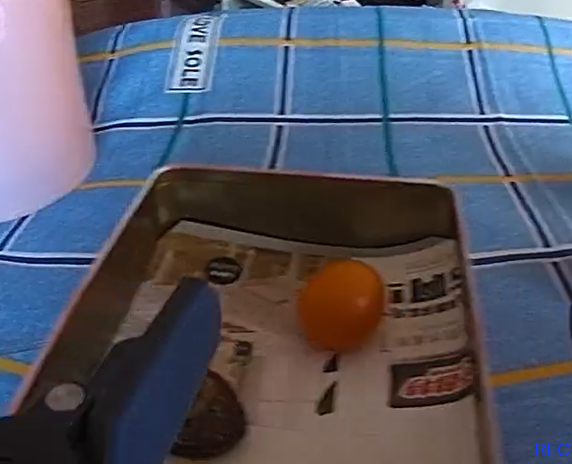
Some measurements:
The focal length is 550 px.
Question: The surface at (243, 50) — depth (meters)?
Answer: 0.431

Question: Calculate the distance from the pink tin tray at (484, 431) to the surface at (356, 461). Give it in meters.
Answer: 0.051

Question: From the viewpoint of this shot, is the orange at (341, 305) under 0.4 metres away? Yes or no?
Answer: yes

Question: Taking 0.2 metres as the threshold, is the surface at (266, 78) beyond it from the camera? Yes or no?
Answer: yes

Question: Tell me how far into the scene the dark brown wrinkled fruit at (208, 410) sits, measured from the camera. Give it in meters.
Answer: 0.187

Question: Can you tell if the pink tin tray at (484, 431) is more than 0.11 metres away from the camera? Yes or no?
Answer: yes

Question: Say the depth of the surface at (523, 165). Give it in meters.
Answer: 0.347

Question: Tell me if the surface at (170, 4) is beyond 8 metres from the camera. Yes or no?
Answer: no

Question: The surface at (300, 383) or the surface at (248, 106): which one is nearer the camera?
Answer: surface at (300, 383)

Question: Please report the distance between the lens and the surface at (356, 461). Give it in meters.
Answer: 0.188

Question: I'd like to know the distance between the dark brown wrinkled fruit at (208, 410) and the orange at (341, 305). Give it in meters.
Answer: 0.069

